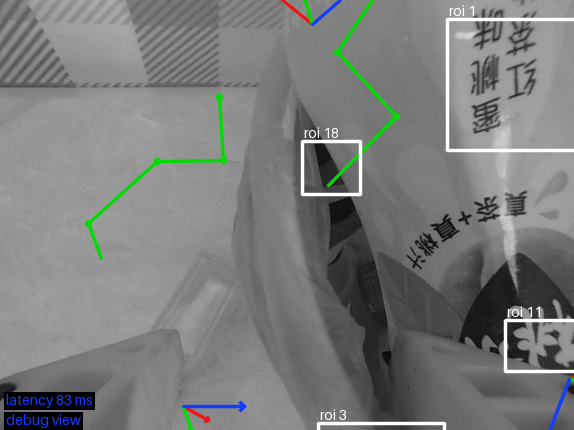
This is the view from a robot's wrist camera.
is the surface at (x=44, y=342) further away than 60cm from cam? No
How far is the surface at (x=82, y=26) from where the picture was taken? Roughly 35.3cm
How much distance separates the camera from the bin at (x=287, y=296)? Roughly 8.6cm
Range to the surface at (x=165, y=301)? Roughly 35.7cm
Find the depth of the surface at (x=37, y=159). Roughly 37.9cm
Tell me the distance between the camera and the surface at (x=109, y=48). Roughly 38.3cm
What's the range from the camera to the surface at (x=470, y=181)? Roughly 7.4cm
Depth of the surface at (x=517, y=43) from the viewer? Roughly 6.5cm
